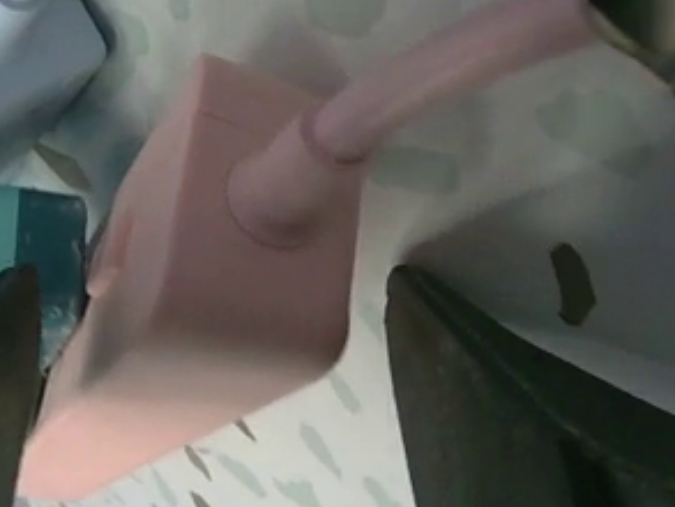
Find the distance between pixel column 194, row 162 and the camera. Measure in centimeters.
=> Approx. 11.5 cm
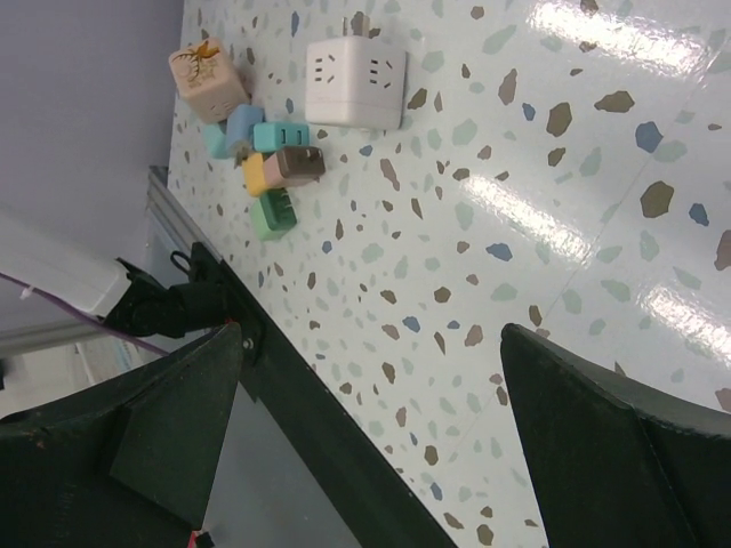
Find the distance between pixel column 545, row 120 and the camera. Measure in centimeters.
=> Approx. 26.7 cm
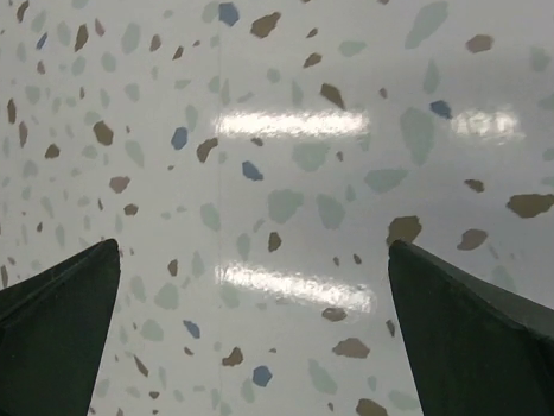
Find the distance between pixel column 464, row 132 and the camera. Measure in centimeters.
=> Approx. 21.4 cm
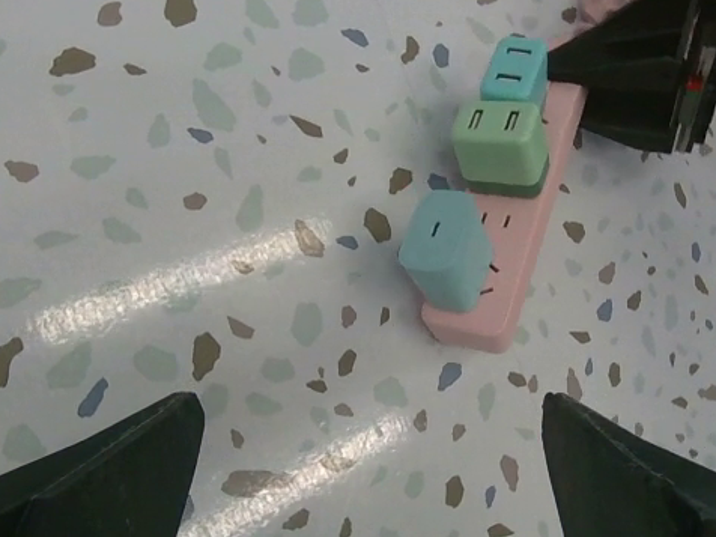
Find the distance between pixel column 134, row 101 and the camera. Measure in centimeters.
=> Approx. 26.6 cm
